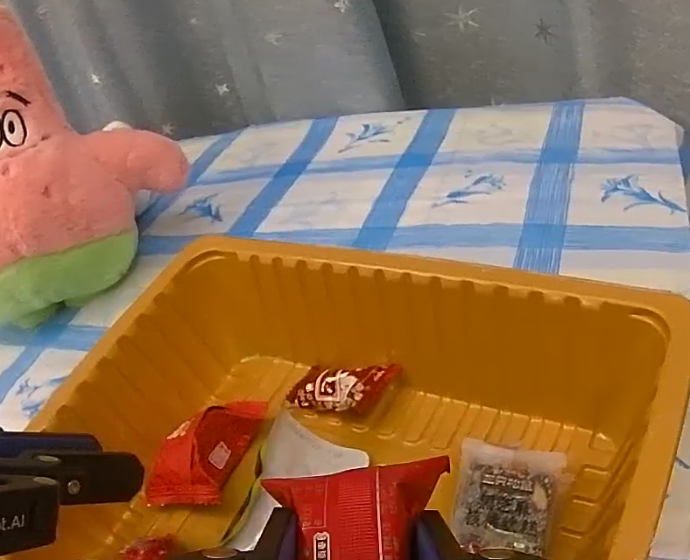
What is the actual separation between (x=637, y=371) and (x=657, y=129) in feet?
1.057

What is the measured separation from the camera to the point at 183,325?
35.5cm

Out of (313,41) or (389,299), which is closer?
(389,299)

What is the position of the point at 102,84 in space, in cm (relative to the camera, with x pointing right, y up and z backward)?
(-30.4, 25.4, -76.6)

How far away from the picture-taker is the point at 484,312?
0.281 metres

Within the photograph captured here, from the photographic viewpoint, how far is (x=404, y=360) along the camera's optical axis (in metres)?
0.319

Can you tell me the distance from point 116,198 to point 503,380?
0.319 metres

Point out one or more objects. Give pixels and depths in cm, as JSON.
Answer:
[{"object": "large red snack packet", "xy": [354, 552], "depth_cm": 12.4}]

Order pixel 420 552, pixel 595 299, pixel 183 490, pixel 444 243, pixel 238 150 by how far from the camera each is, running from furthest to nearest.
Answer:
pixel 238 150, pixel 444 243, pixel 183 490, pixel 595 299, pixel 420 552

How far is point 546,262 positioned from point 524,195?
8.3 cm

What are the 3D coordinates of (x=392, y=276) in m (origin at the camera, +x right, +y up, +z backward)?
(0.022, 0.001, -0.300)

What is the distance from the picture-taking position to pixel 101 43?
743 mm

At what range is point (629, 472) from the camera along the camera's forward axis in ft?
0.664

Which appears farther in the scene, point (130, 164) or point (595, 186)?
point (130, 164)

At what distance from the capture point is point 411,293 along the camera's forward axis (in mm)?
299

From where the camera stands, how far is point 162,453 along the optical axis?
0.309m

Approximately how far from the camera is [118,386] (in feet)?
1.060

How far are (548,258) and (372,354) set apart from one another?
135mm
